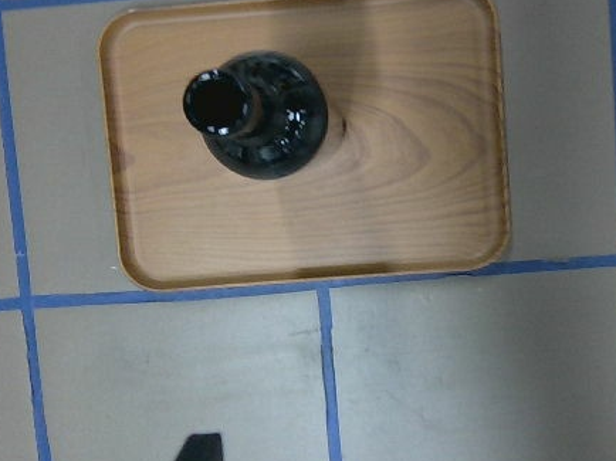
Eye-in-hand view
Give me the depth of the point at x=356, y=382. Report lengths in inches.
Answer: 21.1 in
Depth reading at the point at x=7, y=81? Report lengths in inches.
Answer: 21.4 in
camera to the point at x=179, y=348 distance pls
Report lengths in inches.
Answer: 21.7 in
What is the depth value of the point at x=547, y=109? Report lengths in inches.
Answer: 19.3 in
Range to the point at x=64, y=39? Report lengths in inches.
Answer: 21.0 in
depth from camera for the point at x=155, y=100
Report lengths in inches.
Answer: 20.8 in
